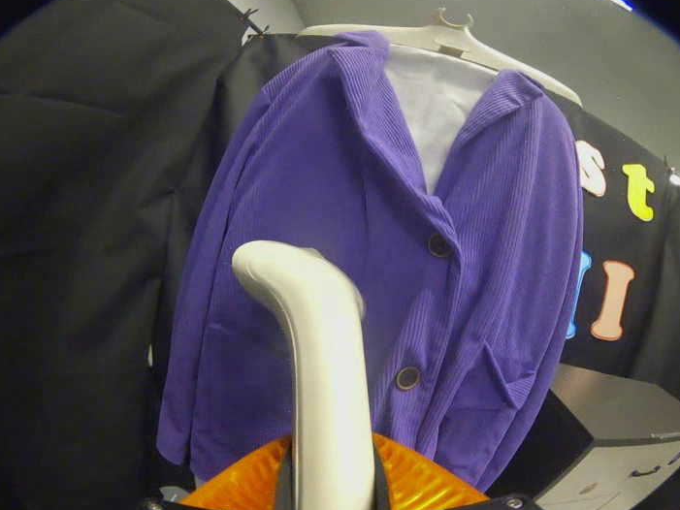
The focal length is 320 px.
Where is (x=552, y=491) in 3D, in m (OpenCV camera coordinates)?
(0.280, 0.322, 0.216)

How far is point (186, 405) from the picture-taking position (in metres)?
0.262

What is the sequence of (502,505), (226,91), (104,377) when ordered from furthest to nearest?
(226,91), (104,377), (502,505)

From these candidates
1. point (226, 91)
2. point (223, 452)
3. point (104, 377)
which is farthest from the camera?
point (226, 91)

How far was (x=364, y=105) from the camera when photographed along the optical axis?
234 mm

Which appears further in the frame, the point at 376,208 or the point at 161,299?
the point at 161,299

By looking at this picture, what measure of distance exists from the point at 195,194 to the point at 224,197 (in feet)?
1.895

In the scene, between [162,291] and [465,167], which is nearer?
[465,167]

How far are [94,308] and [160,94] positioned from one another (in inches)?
25.15

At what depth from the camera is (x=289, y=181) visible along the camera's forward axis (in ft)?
0.862

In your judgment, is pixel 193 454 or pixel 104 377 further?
pixel 104 377

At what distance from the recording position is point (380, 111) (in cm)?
26.1

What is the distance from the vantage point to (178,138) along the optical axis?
0.729m

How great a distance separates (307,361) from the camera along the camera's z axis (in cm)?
12.0

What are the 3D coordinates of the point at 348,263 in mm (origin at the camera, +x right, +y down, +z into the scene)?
(7, 7, 256)

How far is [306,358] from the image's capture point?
0.121 metres

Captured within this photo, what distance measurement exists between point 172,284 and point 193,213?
221mm

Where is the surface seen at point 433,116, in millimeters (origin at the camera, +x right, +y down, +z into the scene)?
(90, -159, 276)

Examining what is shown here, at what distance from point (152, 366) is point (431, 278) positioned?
33.60 inches

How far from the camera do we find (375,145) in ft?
0.752

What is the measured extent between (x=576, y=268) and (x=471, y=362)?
0.175 m

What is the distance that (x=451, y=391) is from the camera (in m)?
0.224

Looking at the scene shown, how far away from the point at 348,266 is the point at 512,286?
0.492 feet
